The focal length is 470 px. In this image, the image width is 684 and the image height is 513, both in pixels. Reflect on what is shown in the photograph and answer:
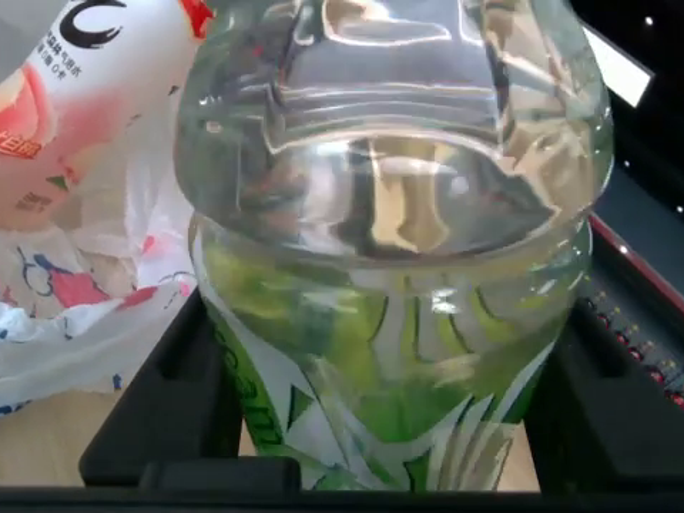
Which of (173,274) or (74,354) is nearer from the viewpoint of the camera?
(74,354)

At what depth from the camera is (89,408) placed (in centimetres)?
23.5

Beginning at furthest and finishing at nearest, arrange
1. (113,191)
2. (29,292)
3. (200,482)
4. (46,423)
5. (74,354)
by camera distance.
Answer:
1. (113,191)
2. (29,292)
3. (46,423)
4. (74,354)
5. (200,482)

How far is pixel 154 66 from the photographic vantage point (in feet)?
0.808

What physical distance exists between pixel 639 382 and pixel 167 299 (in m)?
0.203

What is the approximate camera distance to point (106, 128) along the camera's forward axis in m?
0.263

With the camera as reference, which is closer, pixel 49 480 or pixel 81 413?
pixel 49 480

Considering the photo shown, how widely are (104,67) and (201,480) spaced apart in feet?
0.789

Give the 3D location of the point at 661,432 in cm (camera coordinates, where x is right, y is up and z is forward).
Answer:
(4.8, -2.6, 6.9)

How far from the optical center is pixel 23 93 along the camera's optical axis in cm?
24.2

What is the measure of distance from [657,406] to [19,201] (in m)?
0.306

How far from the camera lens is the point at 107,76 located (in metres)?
0.240

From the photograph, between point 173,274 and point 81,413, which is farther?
point 173,274

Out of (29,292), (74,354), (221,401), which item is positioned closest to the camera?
(221,401)

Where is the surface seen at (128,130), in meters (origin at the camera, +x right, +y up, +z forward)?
(-0.129, 0.077, 0.281)

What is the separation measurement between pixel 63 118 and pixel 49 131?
1.1 cm

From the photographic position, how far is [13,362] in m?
0.155

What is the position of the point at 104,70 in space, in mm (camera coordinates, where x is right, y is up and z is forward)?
(-123, 96, 239)

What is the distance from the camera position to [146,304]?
0.696 ft

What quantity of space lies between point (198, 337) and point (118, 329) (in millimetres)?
124

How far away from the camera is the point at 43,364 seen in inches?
6.60

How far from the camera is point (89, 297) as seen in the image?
0.971 feet

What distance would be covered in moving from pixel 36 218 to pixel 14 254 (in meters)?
0.024
